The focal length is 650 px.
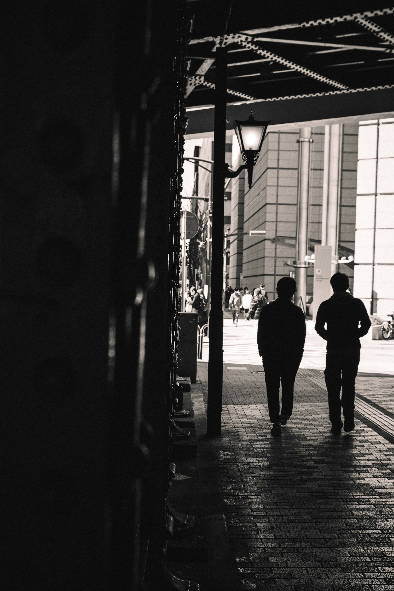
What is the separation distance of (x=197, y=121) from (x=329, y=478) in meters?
7.10

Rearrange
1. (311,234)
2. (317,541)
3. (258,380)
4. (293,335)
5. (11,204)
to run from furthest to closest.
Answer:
(311,234), (258,380), (293,335), (317,541), (11,204)

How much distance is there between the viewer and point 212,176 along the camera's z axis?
2697cm

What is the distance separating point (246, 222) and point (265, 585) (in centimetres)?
6576

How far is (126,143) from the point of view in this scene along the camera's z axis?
2.42 ft

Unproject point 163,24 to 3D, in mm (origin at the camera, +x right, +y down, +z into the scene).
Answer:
(-168, -1364, 3287)

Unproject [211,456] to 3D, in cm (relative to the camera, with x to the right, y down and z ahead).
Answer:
(15, 174, 708)

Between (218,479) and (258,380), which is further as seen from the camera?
(258,380)

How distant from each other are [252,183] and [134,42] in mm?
9763

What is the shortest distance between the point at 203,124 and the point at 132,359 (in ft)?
35.7

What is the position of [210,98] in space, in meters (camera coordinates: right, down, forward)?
(0.21, -3.18, 10.52)

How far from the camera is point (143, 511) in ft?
11.6

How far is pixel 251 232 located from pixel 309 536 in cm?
4059

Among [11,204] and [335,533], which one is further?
[335,533]

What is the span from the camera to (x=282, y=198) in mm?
50062

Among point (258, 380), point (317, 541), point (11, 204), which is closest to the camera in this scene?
point (11, 204)

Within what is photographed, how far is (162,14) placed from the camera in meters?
3.32

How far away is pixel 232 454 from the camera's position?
7.17 metres

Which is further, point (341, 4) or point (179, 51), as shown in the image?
point (341, 4)

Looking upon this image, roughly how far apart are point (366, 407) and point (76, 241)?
10214 millimetres

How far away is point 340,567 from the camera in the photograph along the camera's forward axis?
4.09 meters

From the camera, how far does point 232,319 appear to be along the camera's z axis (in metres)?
39.6

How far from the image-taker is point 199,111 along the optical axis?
11.3 m
